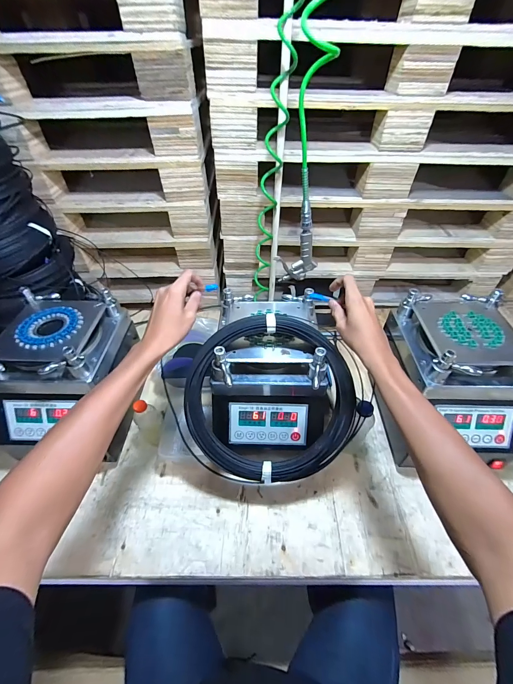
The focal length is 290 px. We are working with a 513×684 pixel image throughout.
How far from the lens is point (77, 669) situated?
55.0cm

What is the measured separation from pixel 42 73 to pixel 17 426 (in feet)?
3.990

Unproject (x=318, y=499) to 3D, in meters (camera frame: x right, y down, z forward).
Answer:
(0.130, 0.333, 0.620)

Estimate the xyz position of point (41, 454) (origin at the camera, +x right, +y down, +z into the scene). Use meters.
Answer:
(-0.221, 0.116, 0.302)

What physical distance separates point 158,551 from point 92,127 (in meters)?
1.298

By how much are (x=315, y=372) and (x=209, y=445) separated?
0.242m

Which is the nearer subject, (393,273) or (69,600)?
(69,600)

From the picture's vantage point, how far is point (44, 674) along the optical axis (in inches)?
20.67

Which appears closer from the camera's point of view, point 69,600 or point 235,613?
point 69,600

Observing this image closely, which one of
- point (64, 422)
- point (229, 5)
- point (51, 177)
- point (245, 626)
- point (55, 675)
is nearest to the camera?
point (64, 422)

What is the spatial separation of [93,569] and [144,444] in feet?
0.768

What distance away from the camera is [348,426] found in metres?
0.549

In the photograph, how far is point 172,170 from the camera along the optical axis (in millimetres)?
857

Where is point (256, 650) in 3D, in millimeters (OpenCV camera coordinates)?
(1, 1050, 1000)

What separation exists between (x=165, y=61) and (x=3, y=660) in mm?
1035

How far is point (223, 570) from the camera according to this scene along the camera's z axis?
538 mm

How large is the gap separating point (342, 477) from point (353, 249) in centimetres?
77.6

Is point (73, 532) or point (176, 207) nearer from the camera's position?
point (73, 532)

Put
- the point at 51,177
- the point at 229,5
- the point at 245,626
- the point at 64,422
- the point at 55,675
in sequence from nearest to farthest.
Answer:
the point at 64,422
the point at 55,675
the point at 229,5
the point at 51,177
the point at 245,626

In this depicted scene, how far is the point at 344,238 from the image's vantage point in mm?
1022

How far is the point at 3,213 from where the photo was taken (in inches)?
27.46

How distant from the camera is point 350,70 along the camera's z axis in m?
1.116

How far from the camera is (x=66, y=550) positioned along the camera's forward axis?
55.8 centimetres
